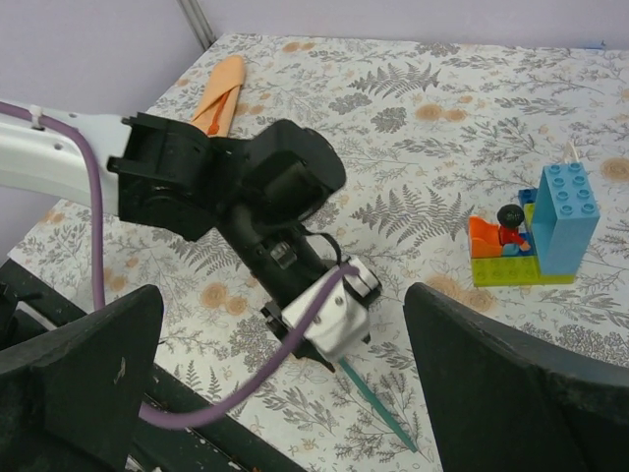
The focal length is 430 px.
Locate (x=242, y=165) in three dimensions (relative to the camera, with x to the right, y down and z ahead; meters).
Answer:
(-0.054, -0.052, 0.311)

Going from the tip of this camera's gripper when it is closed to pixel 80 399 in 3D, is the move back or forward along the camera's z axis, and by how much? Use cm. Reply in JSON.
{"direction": "back", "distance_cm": 6.2}

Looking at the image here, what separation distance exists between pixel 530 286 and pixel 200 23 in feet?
3.089

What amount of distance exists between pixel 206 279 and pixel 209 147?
304 millimetres

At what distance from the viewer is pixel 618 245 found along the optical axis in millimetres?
473

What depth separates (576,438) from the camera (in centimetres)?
6.4

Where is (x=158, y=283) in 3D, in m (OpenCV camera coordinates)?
(-0.230, 0.070, 0.610)

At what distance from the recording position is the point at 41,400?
7.3cm

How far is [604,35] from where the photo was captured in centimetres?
64.9

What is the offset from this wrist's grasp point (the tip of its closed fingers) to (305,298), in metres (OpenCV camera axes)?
(0.003, 0.028, 0.182)

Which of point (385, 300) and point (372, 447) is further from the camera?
point (385, 300)

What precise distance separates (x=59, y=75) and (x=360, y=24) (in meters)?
0.594

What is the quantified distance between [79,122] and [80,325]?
0.827 feet

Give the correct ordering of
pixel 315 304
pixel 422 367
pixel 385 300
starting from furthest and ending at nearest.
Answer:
pixel 385 300
pixel 315 304
pixel 422 367

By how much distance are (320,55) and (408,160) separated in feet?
1.190

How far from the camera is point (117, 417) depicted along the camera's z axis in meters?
0.105

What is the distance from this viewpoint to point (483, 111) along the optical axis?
64.3 cm

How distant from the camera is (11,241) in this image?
2.633 feet

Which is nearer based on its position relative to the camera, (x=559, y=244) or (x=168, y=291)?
(x=559, y=244)

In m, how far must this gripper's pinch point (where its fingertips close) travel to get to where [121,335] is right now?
0.057

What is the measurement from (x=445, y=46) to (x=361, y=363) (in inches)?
22.98

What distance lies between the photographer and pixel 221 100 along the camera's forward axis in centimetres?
81.9

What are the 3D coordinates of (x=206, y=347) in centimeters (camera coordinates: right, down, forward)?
(-13.7, 14.1, 52.7)

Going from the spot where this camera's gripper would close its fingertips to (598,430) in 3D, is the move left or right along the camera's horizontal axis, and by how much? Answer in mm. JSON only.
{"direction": "right", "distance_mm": 50}

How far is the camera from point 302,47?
0.890 meters

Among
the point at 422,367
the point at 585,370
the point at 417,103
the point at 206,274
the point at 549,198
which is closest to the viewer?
the point at 585,370
